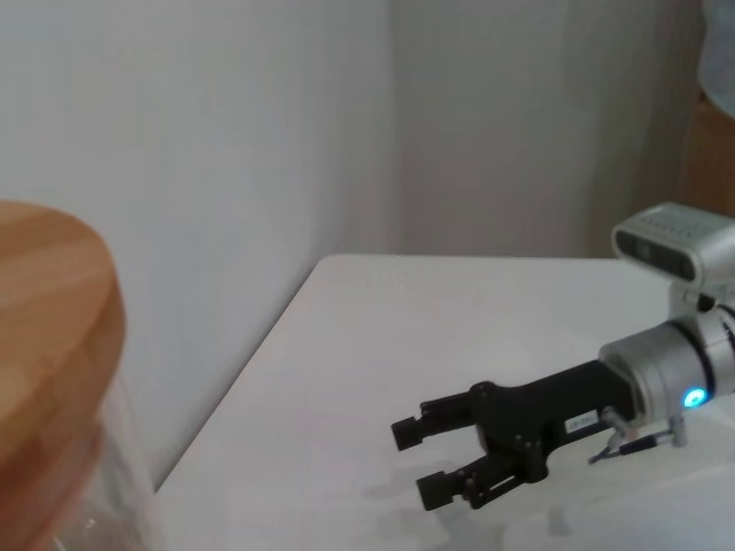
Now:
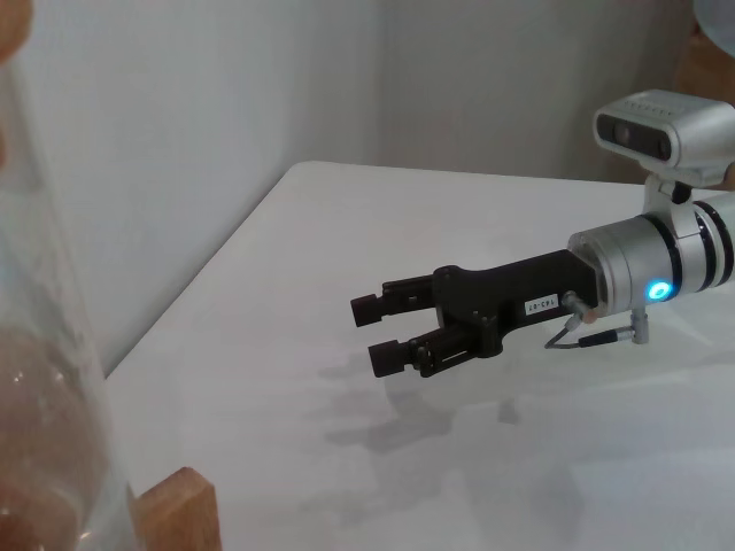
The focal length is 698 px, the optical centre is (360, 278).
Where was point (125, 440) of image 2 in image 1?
out of view
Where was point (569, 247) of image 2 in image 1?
[600, 357]
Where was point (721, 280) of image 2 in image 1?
out of view
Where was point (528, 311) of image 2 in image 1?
[569, 429]
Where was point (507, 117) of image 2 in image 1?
[519, 192]
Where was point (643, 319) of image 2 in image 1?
[680, 423]
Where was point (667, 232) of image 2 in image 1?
[696, 340]
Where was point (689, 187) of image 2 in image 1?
[713, 298]
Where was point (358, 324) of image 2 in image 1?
[400, 448]
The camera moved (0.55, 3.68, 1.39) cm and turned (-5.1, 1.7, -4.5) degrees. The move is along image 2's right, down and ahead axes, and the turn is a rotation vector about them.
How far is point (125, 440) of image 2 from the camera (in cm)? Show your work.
Match in image 1: out of view, so can't triangulate
Estimated depth ≈ 42.6 cm
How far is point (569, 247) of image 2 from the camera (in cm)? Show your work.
Match in image 1: (600, 357)
Lens distortion: small
Without the rotation = (600, 357) rotated by (5.1, -1.7, 4.5) degrees = (571, 312)
Shift in y = 312 - 247 = 65 px
Pixels from centre = 312 - 278 = 34 px
Depth = (focal length · move down - pixels from centre · move ahead) / shift = (698 · 3.68 - 34 · 1.39) / 65 = (2568.64 - 47.26) / 65 = 2521.38 / 65 = 38.8 cm
